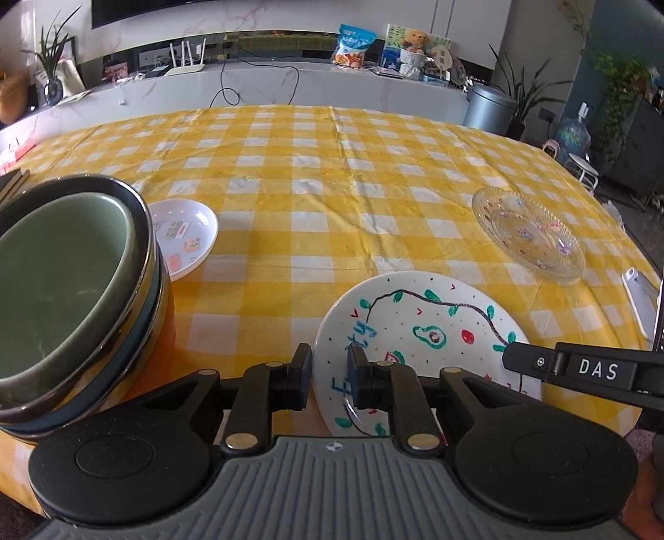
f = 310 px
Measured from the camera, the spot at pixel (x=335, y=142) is 38.9 cm away.
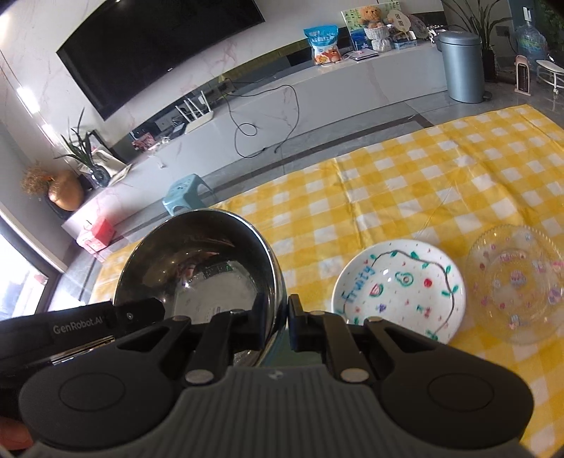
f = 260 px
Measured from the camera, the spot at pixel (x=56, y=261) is 185.6 cm away.
